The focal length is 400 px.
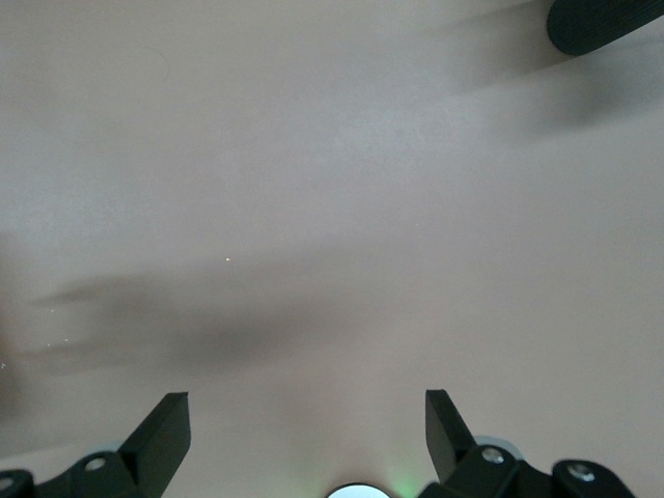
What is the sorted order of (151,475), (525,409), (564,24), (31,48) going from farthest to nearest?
(525,409), (31,48), (564,24), (151,475)

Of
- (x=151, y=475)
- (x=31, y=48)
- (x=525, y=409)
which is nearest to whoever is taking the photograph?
(x=151, y=475)

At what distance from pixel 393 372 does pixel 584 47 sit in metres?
0.569

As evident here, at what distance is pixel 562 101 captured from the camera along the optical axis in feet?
1.995

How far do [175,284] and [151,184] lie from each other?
167mm

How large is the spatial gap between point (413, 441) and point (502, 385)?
0.185 metres

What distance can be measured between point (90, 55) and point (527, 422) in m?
0.935

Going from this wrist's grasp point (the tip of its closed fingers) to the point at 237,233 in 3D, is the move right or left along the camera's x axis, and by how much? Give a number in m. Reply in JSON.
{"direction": "left", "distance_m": 0.146}

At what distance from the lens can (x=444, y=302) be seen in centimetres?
66.4

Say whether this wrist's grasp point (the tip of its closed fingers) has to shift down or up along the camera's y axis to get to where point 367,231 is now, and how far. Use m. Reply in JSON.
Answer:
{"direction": "up", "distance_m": 0.090}

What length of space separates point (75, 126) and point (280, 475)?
68.5 centimetres

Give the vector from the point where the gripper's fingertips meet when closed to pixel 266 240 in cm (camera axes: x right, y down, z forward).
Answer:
(-10.0, -7.7, 48.6)

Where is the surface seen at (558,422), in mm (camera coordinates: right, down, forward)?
(395, 303, 700)

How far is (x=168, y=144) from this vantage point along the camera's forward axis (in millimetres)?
626

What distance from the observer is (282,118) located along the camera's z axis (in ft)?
2.027

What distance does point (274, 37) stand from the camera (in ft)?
1.961

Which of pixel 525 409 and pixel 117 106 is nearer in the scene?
pixel 117 106

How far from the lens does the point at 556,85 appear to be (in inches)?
23.79

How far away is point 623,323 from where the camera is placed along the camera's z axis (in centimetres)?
66.7

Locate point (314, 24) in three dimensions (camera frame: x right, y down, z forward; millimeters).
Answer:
(-29, -337, 594)

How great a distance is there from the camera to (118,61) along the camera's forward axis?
1.986 ft

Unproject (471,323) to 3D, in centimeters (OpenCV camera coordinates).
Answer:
(22.9, 12.1, 67.0)

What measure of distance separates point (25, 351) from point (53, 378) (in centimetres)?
6.5

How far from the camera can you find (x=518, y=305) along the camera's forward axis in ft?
2.179

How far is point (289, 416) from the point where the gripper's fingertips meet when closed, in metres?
0.590

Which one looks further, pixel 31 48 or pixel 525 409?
pixel 525 409

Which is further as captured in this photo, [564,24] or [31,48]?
[31,48]
